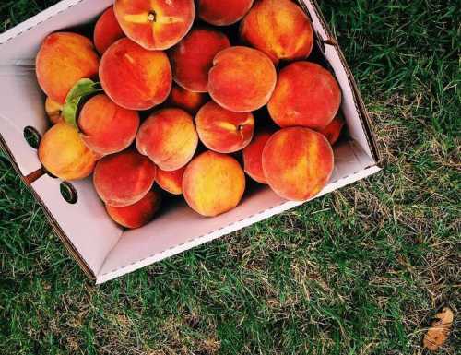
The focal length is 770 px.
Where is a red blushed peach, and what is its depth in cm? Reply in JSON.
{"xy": [297, 163], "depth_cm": 75.4}
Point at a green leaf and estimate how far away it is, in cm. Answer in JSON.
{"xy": [78, 99], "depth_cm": 79.5}
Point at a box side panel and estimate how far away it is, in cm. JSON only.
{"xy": [218, 226], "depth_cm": 80.5}
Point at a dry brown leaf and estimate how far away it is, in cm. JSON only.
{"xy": [439, 330], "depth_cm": 99.6}
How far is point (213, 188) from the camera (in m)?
0.81
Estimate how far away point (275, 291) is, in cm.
102.0
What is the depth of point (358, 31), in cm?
94.9
